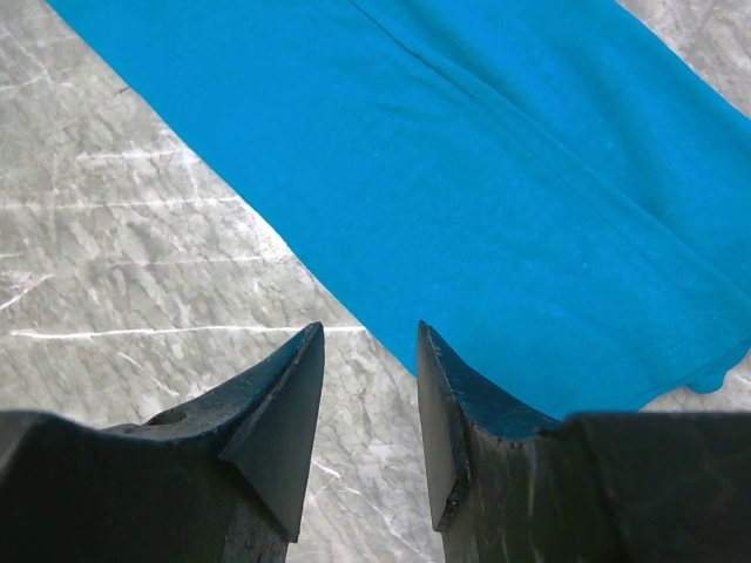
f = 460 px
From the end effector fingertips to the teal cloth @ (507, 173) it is thirteen centimetres.
